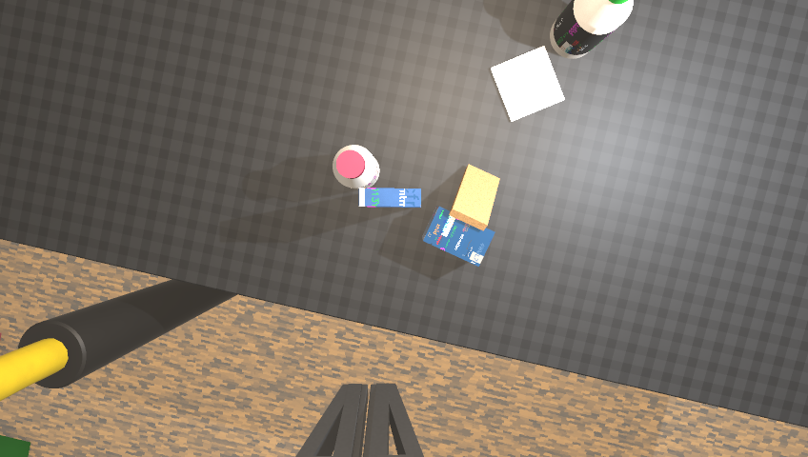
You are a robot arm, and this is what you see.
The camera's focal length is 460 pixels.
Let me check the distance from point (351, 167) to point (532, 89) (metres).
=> 0.259 meters
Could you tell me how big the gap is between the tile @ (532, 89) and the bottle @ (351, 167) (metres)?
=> 0.176 meters
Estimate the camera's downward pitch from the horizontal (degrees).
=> 87 degrees
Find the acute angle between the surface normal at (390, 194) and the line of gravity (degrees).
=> 0 degrees
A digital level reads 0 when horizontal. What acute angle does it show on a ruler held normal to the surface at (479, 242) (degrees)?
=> 90 degrees
